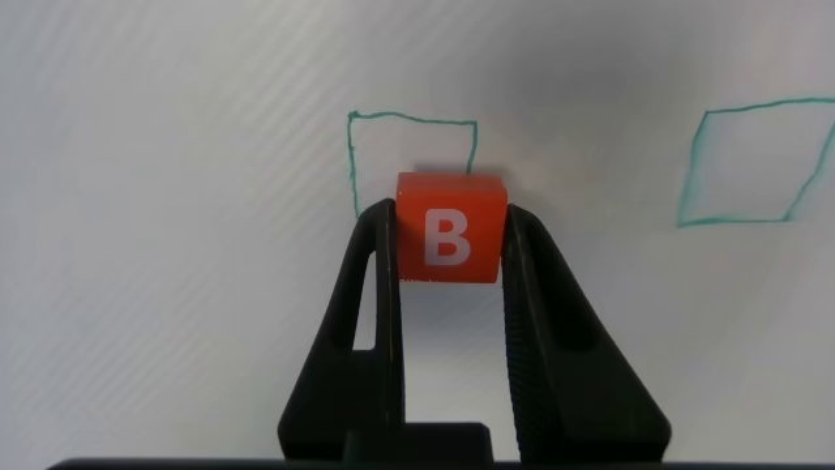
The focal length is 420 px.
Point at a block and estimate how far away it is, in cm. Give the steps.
Pixel: (450, 204)
Edge pixels: (449, 281), (452, 173)
Size in pixels = √((452 − 449)² + (281 − 173)²) = 108 px
Actual size ≈ 3.2 cm
Distance from the camera = focal length × actual size ÷ size in pixels = 420 × 3.2 ÷ 108 = 12.4 cm
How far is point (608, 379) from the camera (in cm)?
7.3
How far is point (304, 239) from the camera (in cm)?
15.0
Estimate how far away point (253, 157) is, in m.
0.137
